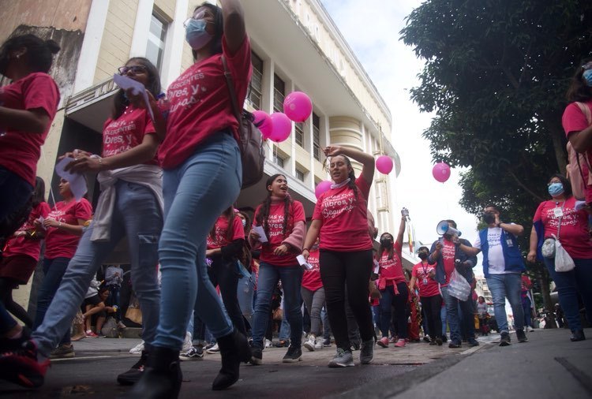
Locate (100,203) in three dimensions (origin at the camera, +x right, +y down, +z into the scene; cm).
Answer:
(-118, 3, 247)

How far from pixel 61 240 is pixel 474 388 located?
14.0 ft

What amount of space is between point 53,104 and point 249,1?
46.0ft

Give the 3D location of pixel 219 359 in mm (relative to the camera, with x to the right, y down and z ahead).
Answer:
(-844, 1753, 4469)

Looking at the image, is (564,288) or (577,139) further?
(564,288)

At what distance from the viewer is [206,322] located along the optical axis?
7.22 ft

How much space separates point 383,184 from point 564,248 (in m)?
22.9

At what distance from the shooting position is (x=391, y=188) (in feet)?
94.1

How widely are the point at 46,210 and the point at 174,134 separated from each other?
3493 mm

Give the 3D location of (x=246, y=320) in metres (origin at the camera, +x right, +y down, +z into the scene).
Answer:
(-0.70, 1.71, 5.76)

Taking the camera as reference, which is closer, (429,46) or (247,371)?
(247,371)

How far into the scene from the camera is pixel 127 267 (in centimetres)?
1034

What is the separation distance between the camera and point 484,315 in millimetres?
17516

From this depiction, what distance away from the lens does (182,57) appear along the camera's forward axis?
11.4 metres

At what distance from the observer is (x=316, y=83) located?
64.6ft

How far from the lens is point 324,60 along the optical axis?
58.9 feet

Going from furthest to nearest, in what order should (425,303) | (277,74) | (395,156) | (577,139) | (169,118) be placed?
(395,156), (277,74), (425,303), (577,139), (169,118)

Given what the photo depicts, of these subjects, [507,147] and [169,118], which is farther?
[507,147]

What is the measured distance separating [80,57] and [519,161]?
1143 centimetres

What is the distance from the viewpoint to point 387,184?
28.1 m

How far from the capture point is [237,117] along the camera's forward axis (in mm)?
2172

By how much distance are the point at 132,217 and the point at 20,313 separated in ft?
10.7

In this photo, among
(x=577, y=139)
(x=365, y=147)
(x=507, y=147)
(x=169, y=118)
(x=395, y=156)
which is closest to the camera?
(x=169, y=118)
